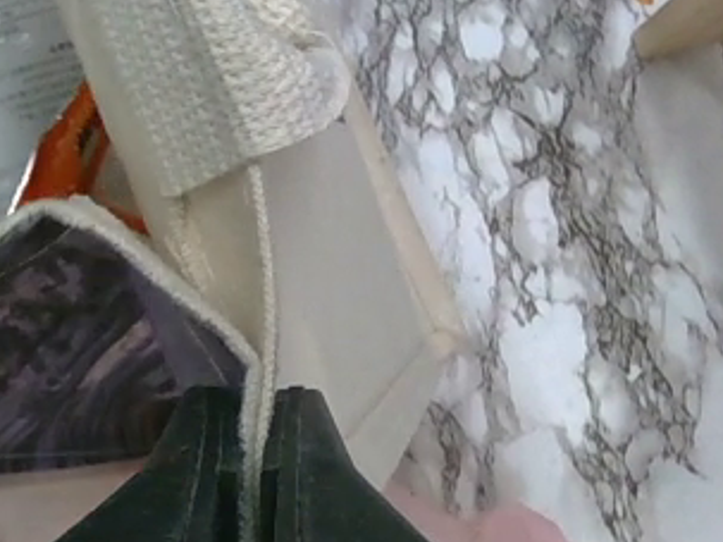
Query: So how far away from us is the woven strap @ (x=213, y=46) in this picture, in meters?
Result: Looks like 0.125 m.
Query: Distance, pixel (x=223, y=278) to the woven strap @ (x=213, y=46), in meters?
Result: Roughly 0.031 m.
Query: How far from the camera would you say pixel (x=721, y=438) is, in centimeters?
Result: Looks like 44.5 cm.
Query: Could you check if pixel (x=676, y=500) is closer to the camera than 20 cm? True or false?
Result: False.
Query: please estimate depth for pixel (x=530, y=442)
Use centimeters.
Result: 43.1 cm.
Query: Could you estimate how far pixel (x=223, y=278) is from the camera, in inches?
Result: It's roughly 5.1 in from the lens.
